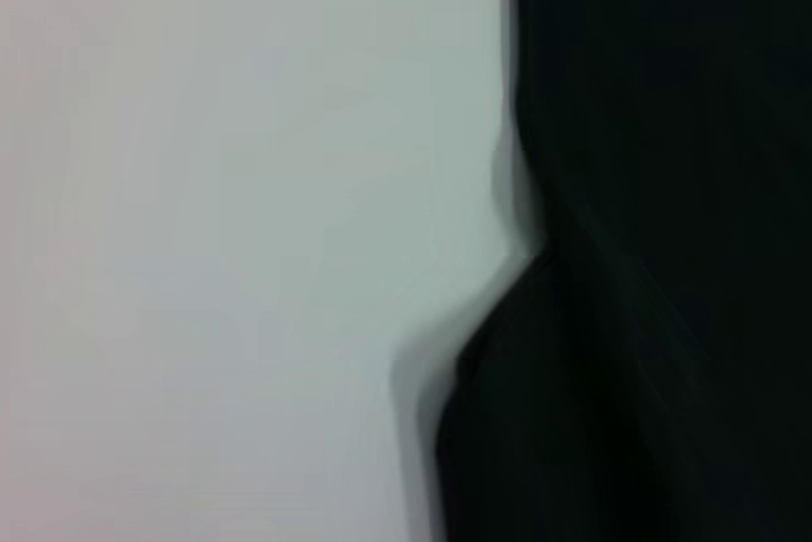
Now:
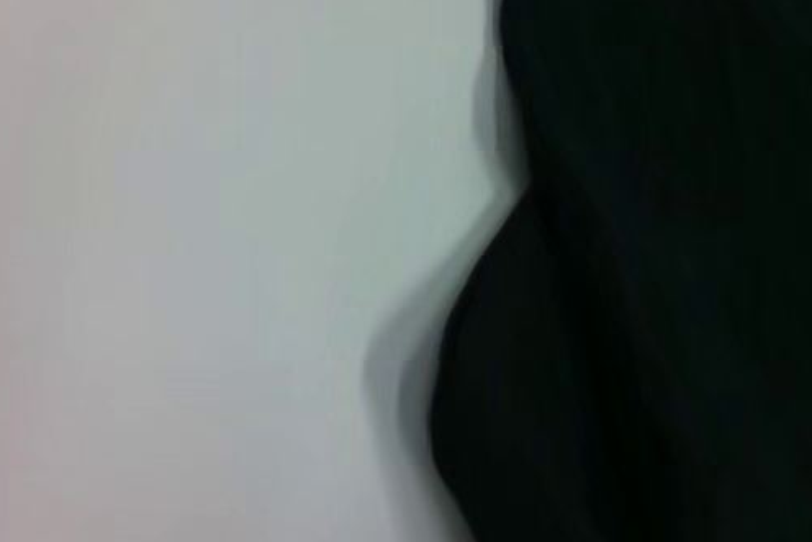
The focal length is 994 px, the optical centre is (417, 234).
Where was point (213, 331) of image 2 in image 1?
[272, 360]
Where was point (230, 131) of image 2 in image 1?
[285, 185]
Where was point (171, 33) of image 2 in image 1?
[236, 97]
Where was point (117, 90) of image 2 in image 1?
[191, 145]
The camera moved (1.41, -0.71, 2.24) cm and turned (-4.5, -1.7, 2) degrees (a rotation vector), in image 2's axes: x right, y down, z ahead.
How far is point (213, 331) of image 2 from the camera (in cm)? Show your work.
In image 1: (272, 360)
Lens distortion: small
Without the rotation = (272, 360) rotated by (4.5, 1.7, -2) degrees = (306, 285)
Shift in x = 306 - 213 = 93 px
Pixels from centre = 306 - 417 = -111 px
Depth = (focal length * move right - pixels from centre * move ahead) / shift = (994 * 1.41 - (-111) * 2.24) / 93 = (1401.54 - (-248.64)) / 93 = 1650.18 / 93 = 17.7 cm
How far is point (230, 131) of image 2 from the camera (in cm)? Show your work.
In image 1: (285, 185)
Lens distortion: small
Without the rotation = (285, 185) rotated by (4.5, 1.7, -2) degrees = (311, 111)
Shift in x = 311 - 230 = 81 px
Pixels from centre = 311 - 417 = -106 px
Depth = (focal length * move right - pixels from centre * move ahead) / shift = (994 * 1.41 - (-106) * 2.24) / 81 = (1401.54 - (-237.44)) / 81 = 1638.98 / 81 = 20.2 cm
